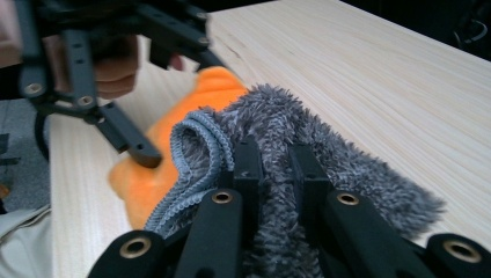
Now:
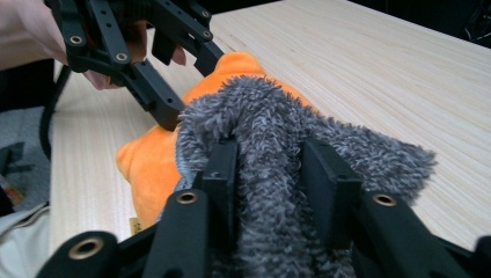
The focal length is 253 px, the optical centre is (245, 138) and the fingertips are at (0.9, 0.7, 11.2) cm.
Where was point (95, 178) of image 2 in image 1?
[96, 182]
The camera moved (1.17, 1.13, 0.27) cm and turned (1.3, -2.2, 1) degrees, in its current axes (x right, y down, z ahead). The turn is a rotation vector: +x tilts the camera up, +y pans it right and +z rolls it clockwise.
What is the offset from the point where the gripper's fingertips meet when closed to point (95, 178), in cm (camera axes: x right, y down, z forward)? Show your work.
Same point in image 1: (96, 182)
Lens distortion: small
Without the rotation = (96, 182) rotated by (-1.3, 2.2, -1) degrees = (109, 189)
Parallax in x = 109 - 95 = 14 px
Pixels from centre = 109 - 245 = -136 px
Depth = (focal length × move right - pixels from centre × move ahead) / parallax = (253 × 1.17 - (-136) × 0.27) / 14 = (296.01 - (-36.72)) / 14 = 332.73 / 14 = 23.8 cm
Right of the camera = (x - centre x) × depth / focal length = (95 - 245) × 23.8 / 253 = -14.1 cm
Down from the camera = (y - centre y) × depth / focal length = (178 - 138) × 23.8 / 253 = 3.8 cm
Offset = (right, down, depth) - fingertips = (-14.1, 3.8, 23.8) - (0.9, 0.7, 11.2) = (-15.0, 3.1, 12.6) cm
Is that point where the fingertips would close? no
